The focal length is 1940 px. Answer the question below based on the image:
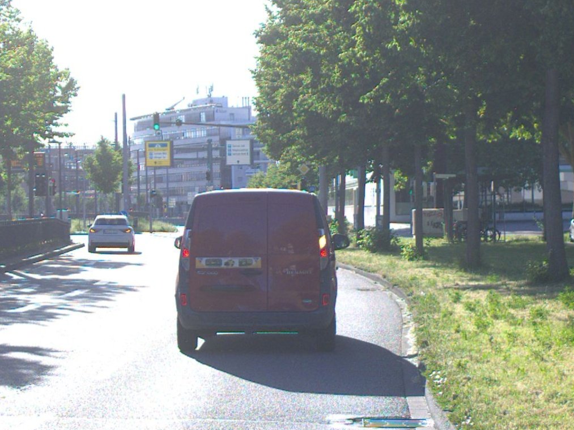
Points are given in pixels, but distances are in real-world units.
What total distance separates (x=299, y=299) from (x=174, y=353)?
211cm

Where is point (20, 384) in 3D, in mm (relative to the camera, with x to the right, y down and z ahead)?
(-2440, 1544, 17710)

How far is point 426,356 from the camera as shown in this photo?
828 inches

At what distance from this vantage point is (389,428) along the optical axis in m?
14.9

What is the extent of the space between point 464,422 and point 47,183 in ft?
202

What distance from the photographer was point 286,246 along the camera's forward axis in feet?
66.5

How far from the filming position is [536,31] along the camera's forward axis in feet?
116

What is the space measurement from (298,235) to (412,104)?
26090mm

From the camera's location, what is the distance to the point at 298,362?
2023 cm

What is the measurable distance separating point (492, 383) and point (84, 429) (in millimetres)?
3305

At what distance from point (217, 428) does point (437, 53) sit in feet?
79.6

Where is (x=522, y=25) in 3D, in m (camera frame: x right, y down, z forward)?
(4.13, -3.31, 34.29)

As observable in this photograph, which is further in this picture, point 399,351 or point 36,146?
point 36,146

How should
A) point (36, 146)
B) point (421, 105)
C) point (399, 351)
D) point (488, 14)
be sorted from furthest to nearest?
point (36, 146) → point (421, 105) → point (488, 14) → point (399, 351)

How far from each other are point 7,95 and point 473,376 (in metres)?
37.5

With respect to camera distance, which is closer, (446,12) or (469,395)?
(469,395)

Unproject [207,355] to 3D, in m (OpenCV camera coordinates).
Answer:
(-0.85, 1.50, 20.80)

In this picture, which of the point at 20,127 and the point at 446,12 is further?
the point at 20,127

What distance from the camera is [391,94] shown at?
5190cm

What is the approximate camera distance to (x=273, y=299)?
797 inches

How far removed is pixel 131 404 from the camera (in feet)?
52.7

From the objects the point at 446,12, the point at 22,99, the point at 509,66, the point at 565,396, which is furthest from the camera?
the point at 22,99

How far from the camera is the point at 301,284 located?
20280mm
